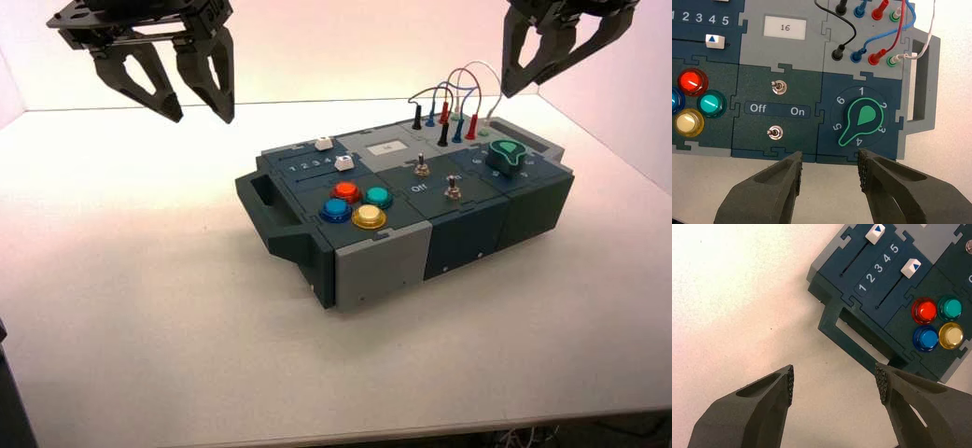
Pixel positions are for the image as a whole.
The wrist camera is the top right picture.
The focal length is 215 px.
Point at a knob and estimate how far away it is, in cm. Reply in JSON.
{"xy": [865, 117], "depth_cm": 23.6}
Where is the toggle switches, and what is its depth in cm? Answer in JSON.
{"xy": [775, 132], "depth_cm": 24.9}
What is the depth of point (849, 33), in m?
0.258
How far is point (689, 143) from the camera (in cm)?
24.2
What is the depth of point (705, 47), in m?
0.244
